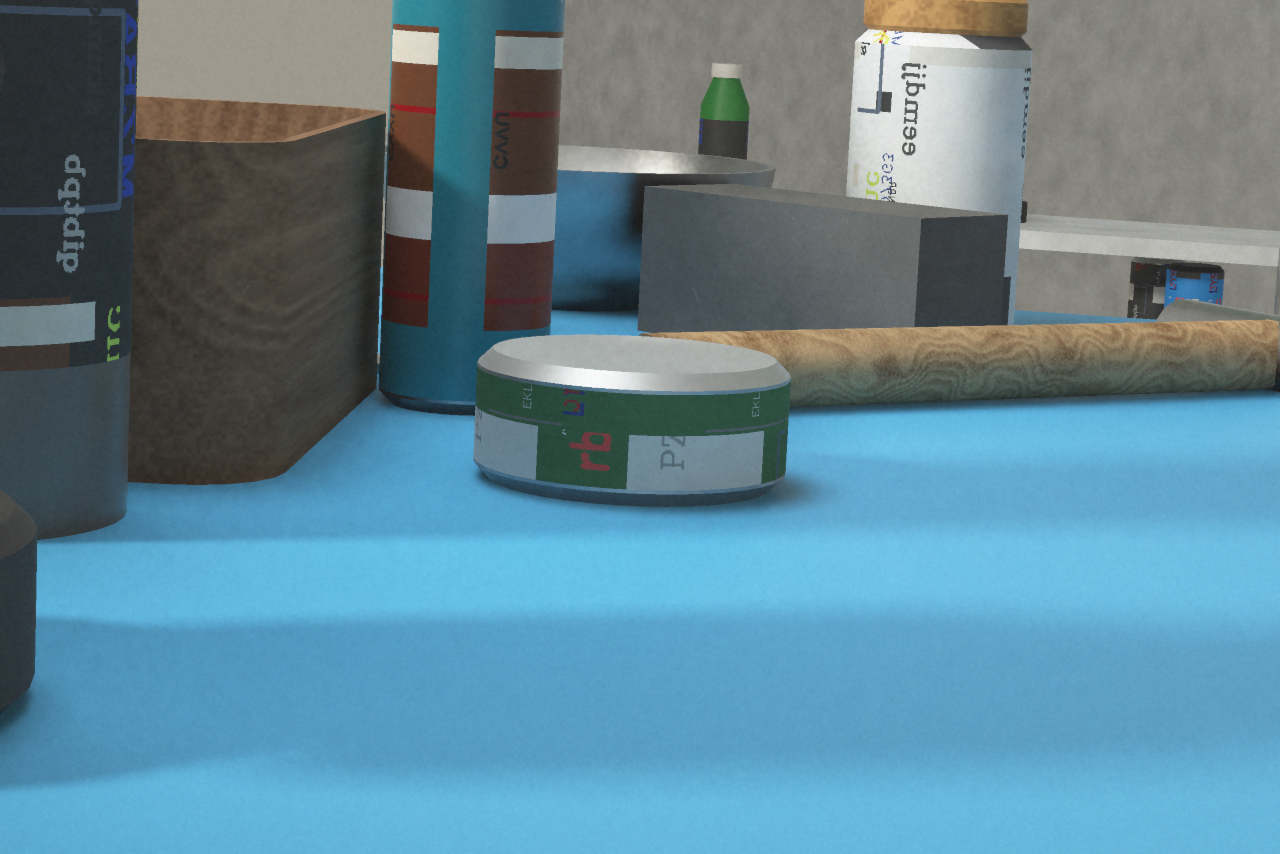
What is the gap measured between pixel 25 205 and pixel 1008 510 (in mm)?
275

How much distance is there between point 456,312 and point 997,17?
0.326m

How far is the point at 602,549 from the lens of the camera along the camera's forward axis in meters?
0.694

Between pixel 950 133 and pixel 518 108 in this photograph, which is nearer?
pixel 518 108

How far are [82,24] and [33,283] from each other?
2.37 inches

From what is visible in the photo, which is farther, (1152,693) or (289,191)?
(289,191)

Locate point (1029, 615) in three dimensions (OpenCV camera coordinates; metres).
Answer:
(0.087, 0.042, 0.644)

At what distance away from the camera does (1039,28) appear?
4.777 m

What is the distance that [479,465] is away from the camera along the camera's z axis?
0.777 meters

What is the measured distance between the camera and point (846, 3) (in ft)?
17.205

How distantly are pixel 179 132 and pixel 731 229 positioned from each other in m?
0.231

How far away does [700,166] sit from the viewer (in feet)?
4.153

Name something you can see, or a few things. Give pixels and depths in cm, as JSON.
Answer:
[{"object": "block", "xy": [813, 262], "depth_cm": 106.2}]

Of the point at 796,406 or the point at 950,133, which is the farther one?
the point at 950,133

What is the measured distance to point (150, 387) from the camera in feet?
2.451

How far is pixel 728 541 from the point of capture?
71.2 centimetres

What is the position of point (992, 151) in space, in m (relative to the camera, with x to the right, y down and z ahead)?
(0.136, -0.106, 1.119)

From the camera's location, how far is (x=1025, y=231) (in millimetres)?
2656
